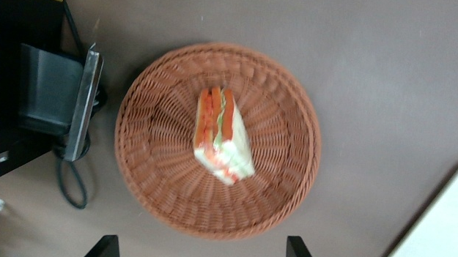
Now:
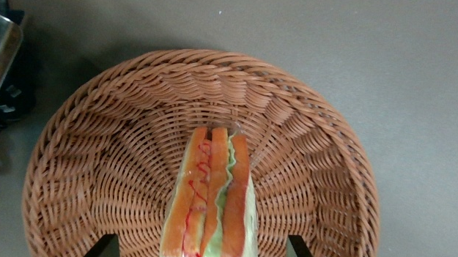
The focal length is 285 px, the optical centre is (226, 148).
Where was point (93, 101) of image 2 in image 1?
[143, 86]
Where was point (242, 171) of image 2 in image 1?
[230, 106]
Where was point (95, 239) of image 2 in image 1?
[158, 172]
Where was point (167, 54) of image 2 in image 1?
[177, 51]
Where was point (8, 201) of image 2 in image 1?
[102, 161]
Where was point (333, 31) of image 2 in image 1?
[272, 13]
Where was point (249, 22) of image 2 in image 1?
[220, 19]
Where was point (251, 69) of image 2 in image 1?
[224, 49]
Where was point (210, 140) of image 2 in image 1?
[211, 94]
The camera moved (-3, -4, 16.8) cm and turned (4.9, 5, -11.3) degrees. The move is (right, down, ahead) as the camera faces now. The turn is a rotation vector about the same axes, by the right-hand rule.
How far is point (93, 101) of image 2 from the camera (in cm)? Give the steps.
Same point in image 1: (143, 86)
Lens distortion: small
With the camera's turn undone = (143, 86) rotated by (-4.9, -5, 11.3) degrees = (129, 92)
Disparity in x = 129 − 93 = 36 px
Pixels from centre = 129 − 226 = -97 px
Depth = (focal length × move right − pixels from centre × move ahead) ÷ disparity = (285 × (-3) − (-97) × 16.8) ÷ 36 = (-855 − (-1629.6)) ÷ 36 = 774.6 ÷ 36 = 21.5 cm
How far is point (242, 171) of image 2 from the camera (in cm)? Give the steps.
Same point in image 1: (230, 106)
Lens distortion: small
With the camera's turn undone = (230, 106) rotated by (-4.9, -5, 11.3) degrees = (211, 130)
Disparity in y = 130 − 171 = -41 px
Pixels from centre = 130 − 148 = -18 px
Depth = (focal length × move down − pixels from centre × move ahead) ÷ disparity = (285 × (-4) − (-18) × 16.8) ÷ (-41) = (-1140 − (-302.4)) ÷ (-41) = -837.6 ÷ (-41) = 20.4 cm
